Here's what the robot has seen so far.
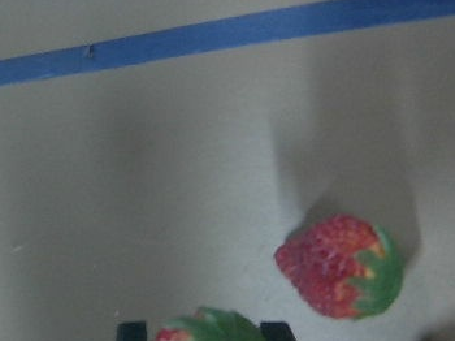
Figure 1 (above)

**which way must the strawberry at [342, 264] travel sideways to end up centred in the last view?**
left

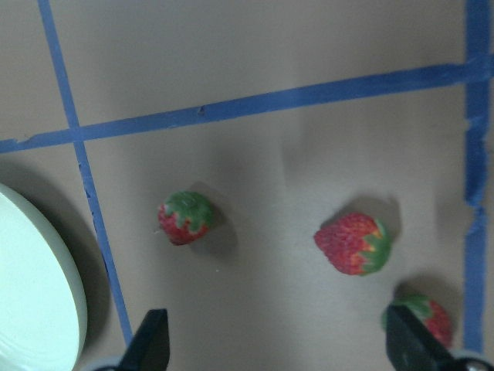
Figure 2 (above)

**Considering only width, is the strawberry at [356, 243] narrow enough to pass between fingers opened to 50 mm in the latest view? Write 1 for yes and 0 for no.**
1

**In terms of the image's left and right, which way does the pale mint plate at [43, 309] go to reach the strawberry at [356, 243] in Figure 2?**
right

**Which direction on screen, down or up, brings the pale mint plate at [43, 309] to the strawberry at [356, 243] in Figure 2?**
up

